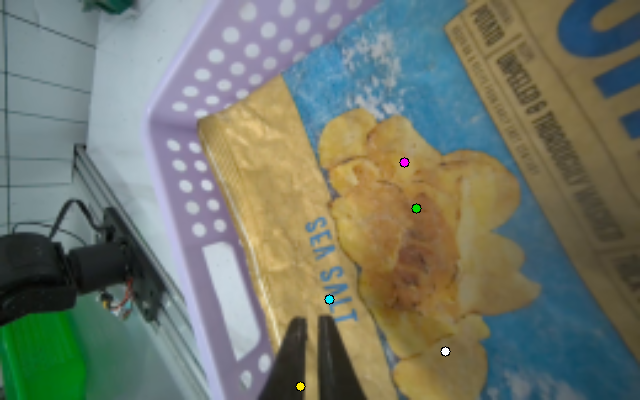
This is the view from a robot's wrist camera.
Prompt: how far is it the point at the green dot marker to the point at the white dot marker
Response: 0.06 m or so.

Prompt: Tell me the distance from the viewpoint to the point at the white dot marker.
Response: Maybe 0.10 m.

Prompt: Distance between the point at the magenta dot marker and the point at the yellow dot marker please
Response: ~0.09 m

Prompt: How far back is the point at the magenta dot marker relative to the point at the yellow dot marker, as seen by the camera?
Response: Just about 0.04 m.

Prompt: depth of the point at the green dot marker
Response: That's 0.11 m.

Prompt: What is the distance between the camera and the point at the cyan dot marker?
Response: Estimated at 0.12 m.

